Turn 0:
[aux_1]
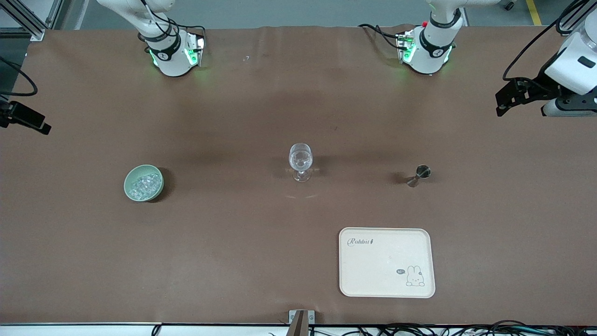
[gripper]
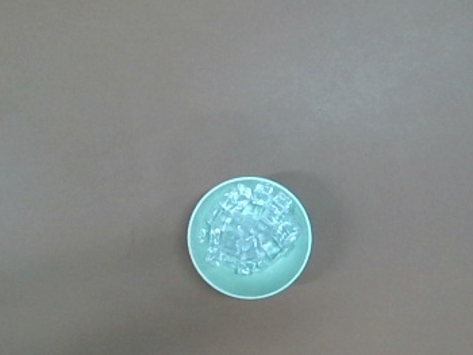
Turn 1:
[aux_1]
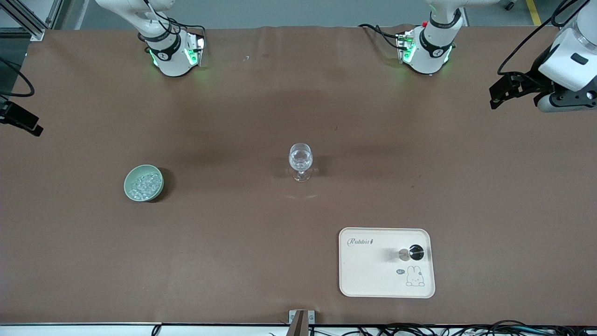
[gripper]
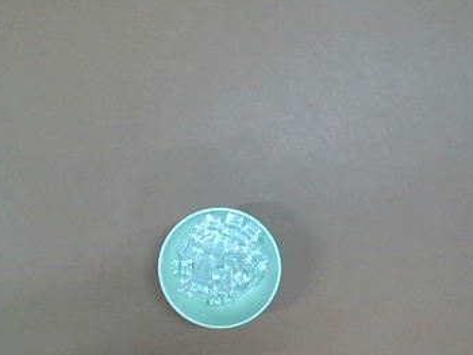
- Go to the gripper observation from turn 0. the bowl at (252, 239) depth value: 596 mm.
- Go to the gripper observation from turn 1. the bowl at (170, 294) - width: 138 mm.
